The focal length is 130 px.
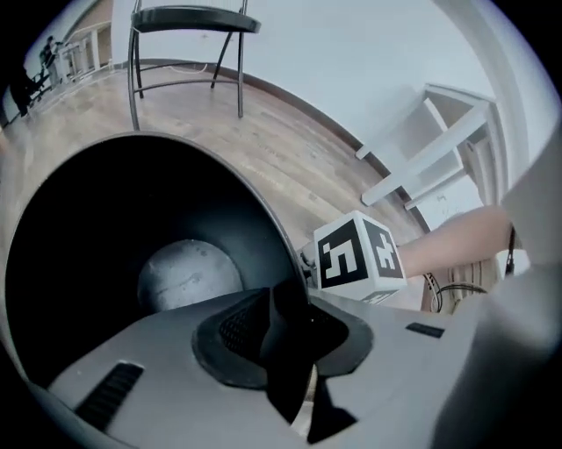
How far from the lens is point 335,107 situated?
768mm

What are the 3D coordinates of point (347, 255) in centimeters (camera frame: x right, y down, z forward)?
(5.3, 2.6, 10.0)

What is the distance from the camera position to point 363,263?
0.273 ft

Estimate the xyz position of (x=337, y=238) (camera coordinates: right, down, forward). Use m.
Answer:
(0.051, 0.014, 0.116)

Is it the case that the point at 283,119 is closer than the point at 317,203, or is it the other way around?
the point at 317,203

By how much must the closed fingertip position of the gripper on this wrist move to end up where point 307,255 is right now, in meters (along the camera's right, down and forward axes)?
(0.022, -0.017, 0.040)

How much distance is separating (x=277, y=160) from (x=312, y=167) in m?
0.171

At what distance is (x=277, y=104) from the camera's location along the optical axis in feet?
2.474

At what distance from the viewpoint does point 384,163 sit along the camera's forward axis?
36.54 inches

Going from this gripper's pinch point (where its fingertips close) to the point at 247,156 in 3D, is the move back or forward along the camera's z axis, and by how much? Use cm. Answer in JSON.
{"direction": "forward", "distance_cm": 32.3}

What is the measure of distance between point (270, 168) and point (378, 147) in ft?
3.346

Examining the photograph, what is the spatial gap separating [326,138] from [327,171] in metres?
0.378

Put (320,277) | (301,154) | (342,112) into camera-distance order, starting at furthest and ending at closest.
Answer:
(342,112) → (301,154) → (320,277)

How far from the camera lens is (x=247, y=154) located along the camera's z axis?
436 millimetres

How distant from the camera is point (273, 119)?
0.626 meters

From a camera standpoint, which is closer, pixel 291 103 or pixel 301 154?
pixel 301 154

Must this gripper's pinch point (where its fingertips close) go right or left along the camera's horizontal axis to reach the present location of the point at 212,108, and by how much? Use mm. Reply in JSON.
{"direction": "left", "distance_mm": 342}

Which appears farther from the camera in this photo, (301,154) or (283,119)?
(283,119)

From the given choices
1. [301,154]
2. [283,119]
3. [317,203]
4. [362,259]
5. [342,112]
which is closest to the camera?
[362,259]

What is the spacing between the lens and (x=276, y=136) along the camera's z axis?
0.559m

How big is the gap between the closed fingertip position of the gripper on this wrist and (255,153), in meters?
0.483

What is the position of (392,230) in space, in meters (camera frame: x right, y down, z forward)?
(0.707, 0.039, 0.699)

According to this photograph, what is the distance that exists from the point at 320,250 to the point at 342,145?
1.063m

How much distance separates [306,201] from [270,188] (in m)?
0.135

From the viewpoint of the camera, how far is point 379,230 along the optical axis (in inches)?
4.25

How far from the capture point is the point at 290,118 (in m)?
0.714

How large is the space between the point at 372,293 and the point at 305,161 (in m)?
0.588
